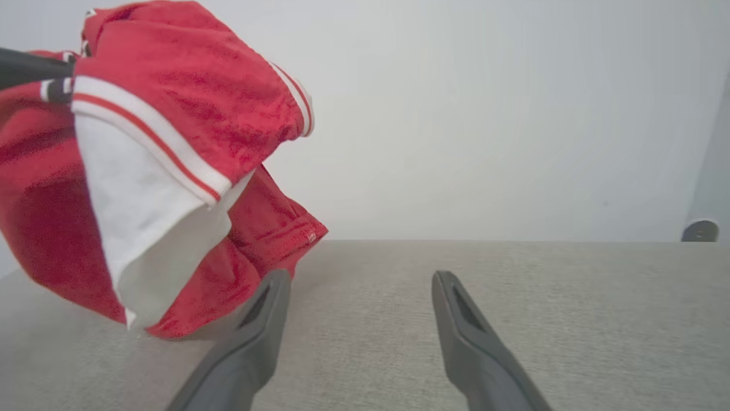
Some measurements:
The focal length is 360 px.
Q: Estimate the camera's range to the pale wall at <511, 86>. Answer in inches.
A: about 18.0 inches
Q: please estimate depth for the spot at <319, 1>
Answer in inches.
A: about 18.4 inches
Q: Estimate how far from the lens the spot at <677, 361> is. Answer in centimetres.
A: about 20.0 centimetres
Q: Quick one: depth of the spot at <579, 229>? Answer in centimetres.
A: about 50.3 centimetres
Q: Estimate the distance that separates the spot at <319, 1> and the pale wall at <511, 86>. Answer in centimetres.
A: about 26.5 centimetres
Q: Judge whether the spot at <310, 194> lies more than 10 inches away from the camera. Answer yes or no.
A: yes
